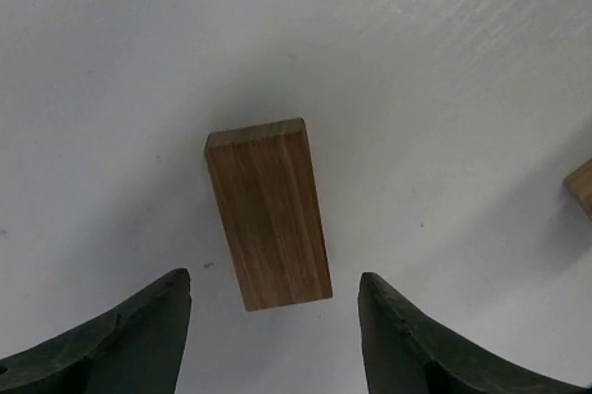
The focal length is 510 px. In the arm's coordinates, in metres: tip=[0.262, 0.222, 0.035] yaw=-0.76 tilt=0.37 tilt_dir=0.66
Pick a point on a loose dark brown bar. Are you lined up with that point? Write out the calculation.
Loose dark brown bar: pixel (269, 213)
Where the gripper would land: (271, 258)
Error right in the image ≈ 0.000 m
Error up in the image ≈ 0.016 m
Image right, in the arm's axes = (cos(yaw), sin(yaw)) = (cos(-0.76), sin(-0.76)) = (0.725, -0.689)
Image up, in the arm's axes = (-sin(yaw), cos(yaw)) = (0.689, 0.725)
Move = error right * image right + error up * image up = 0.000 * (0.725, -0.689) + 0.016 * (0.689, 0.725) = (0.011, 0.012) m
Target = tip + move = (0.262, 0.222) + (0.011, 0.012) = (0.273, 0.234) m
Length of the move = sqrt(0.011^2 + 0.012^2) = 0.016 m
Lined up (within 0.02 m)? 0.016 < 0.02, so yes
